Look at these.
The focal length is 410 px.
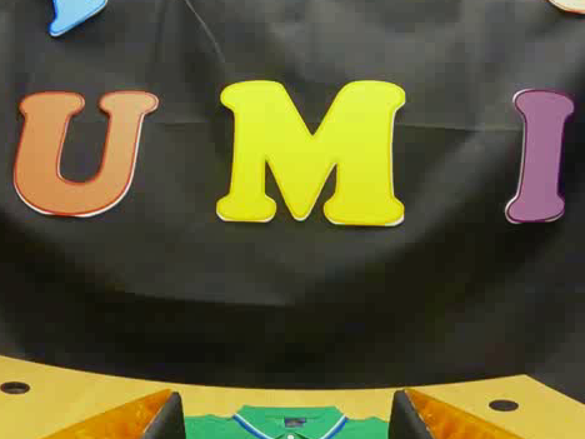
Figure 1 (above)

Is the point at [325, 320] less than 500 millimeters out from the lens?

no

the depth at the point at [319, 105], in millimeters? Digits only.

711

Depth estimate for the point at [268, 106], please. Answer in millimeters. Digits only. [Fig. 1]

716

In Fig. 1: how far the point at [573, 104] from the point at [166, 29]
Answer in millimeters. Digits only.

876

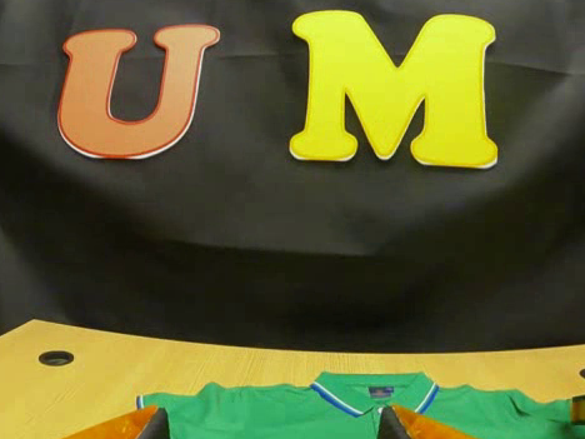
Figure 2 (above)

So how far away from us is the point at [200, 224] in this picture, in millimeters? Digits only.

662

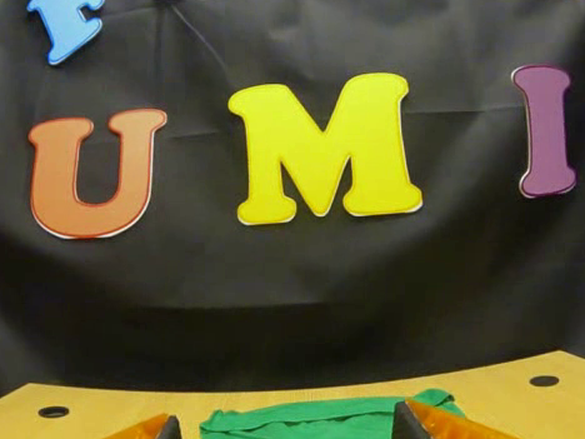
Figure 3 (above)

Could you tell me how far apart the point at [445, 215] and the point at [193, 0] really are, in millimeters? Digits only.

741

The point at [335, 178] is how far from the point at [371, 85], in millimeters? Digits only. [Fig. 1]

210

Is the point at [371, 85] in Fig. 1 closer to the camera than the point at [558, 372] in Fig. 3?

no

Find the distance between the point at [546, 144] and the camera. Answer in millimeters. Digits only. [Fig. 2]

561

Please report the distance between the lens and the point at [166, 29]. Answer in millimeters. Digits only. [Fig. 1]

740

